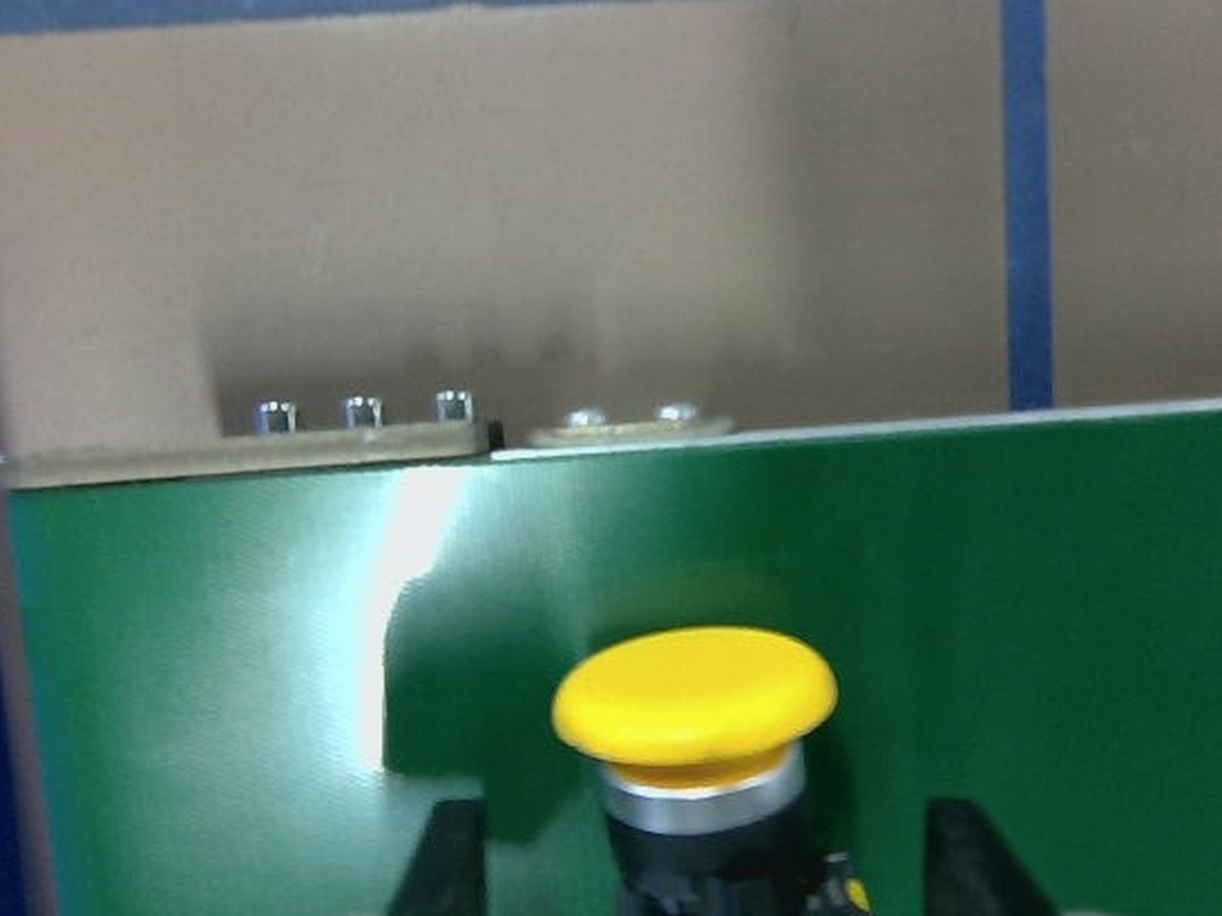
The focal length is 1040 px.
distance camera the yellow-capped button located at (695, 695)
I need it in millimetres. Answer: 151 millimetres
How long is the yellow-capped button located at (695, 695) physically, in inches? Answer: 1.7 inches
